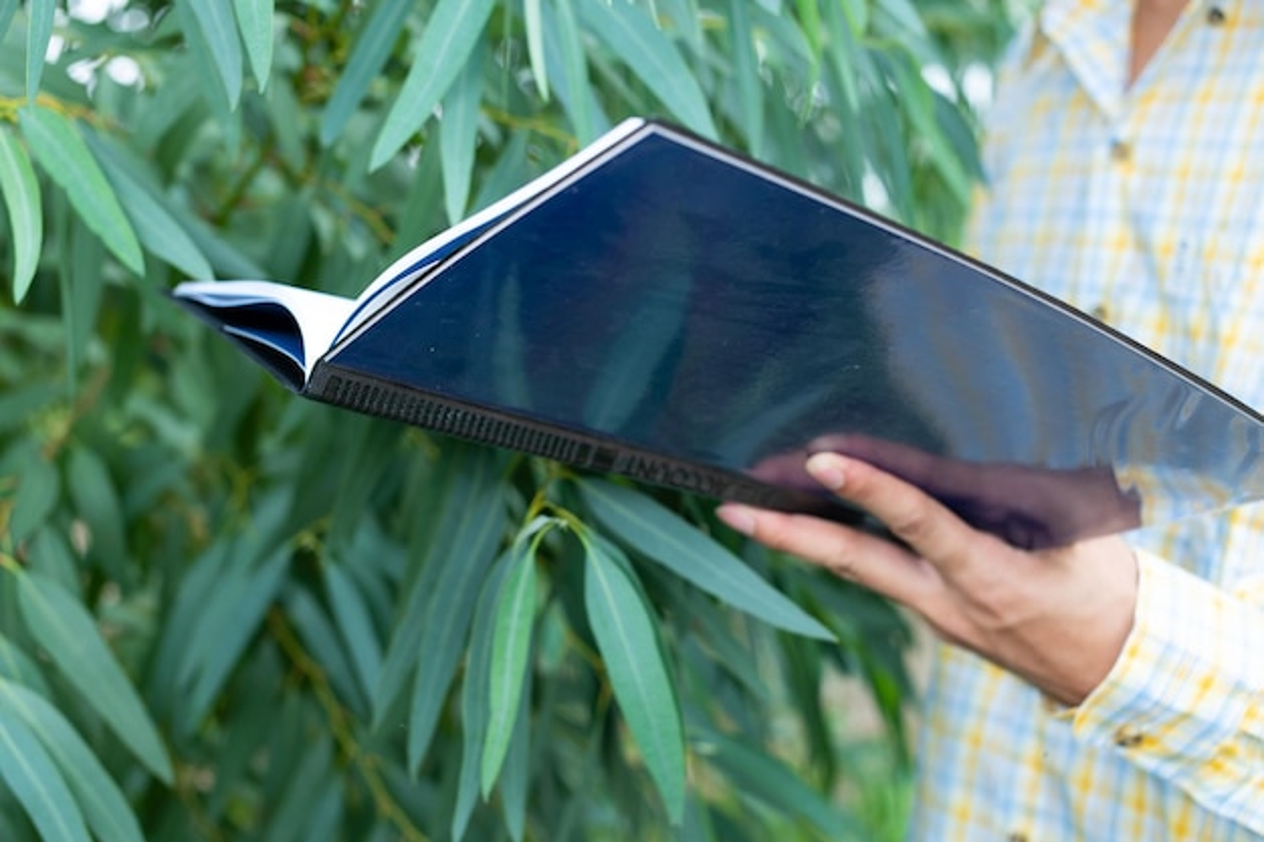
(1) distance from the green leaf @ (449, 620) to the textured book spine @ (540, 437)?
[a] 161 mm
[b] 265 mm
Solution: [a] 161 mm
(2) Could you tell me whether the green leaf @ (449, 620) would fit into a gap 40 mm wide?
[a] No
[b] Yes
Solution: [b] Yes
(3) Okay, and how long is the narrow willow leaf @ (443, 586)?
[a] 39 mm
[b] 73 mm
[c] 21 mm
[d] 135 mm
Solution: [d] 135 mm
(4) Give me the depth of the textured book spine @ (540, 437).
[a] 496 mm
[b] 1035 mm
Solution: [b] 1035 mm
